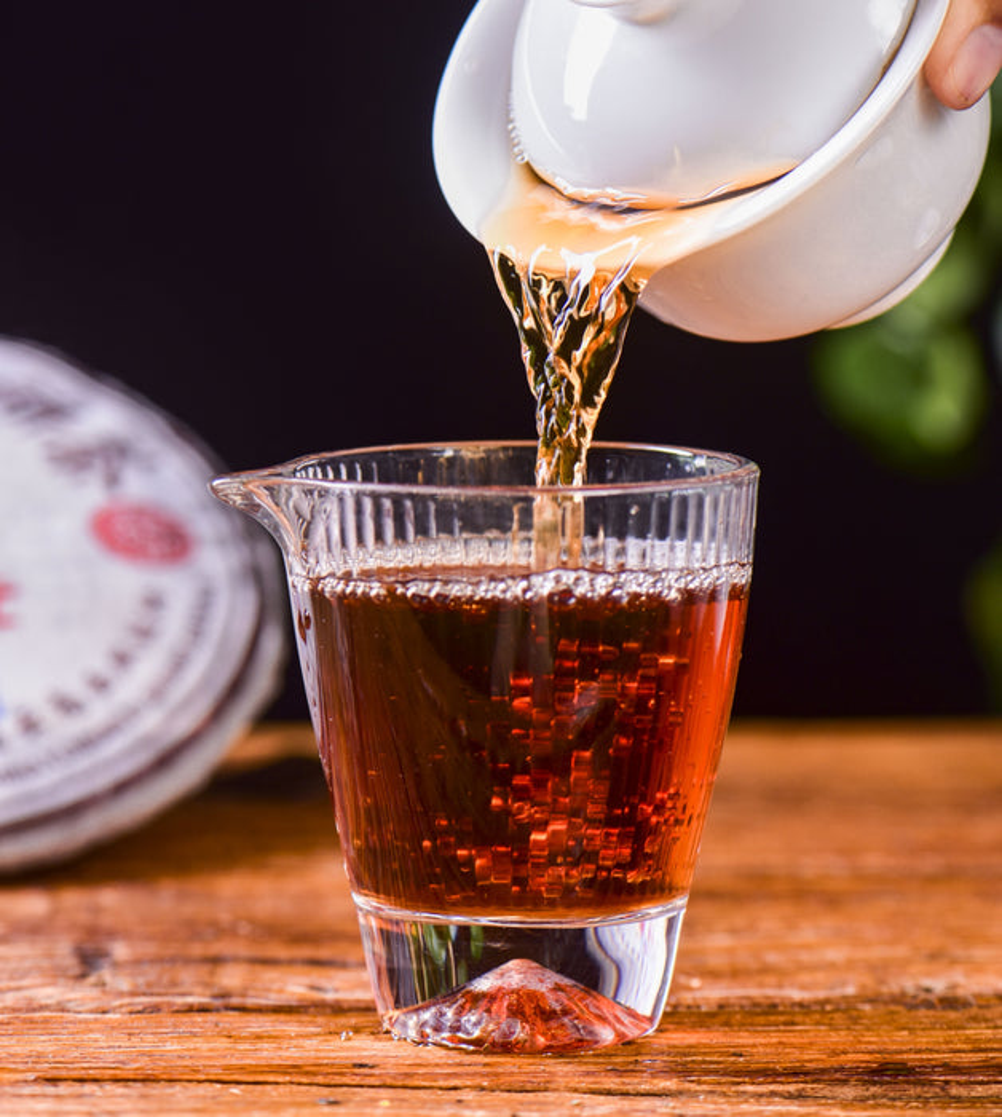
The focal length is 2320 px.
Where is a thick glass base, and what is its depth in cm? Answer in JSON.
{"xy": [519, 977], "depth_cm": 42.2}
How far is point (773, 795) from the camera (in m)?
0.625
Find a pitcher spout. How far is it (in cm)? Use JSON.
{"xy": [257, 501], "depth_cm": 44.1}
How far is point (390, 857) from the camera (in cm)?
43.0
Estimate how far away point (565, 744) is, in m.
0.418
